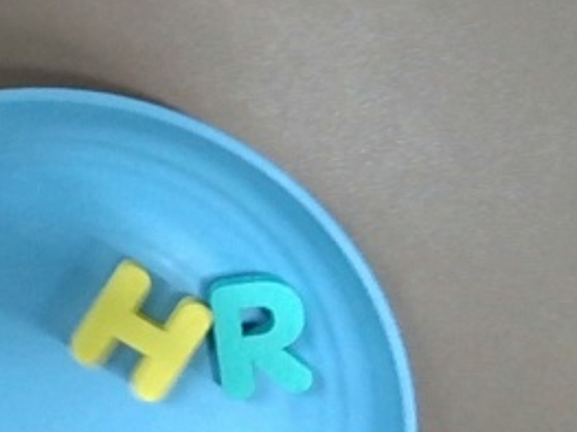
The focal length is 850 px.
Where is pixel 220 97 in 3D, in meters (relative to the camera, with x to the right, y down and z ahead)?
(-0.019, -0.033, 0.234)

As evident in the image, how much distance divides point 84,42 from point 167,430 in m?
0.11

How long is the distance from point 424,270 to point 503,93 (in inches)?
2.12

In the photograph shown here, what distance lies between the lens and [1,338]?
23.2cm

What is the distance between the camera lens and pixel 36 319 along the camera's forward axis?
9.17 inches

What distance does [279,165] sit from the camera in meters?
0.24

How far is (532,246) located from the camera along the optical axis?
0.26 meters

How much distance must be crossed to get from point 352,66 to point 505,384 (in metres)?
0.10

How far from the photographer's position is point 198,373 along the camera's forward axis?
9.60 inches

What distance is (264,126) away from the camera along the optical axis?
0.780 feet

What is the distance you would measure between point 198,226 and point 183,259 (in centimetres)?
1.0

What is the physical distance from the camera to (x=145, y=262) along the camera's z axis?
235 millimetres

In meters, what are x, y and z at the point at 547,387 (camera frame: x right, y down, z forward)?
(0.075, 0.050, 0.266)

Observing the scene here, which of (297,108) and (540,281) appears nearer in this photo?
(297,108)

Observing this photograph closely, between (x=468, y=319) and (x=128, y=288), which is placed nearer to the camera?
(x=128, y=288)

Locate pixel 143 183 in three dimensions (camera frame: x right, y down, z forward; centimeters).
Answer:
(-4.0, -0.9, 22.9)

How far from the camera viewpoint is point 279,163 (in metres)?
0.24

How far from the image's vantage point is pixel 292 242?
0.766ft

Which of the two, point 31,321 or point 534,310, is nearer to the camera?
point 31,321

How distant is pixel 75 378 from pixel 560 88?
158 millimetres

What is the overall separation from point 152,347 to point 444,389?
0.09 meters
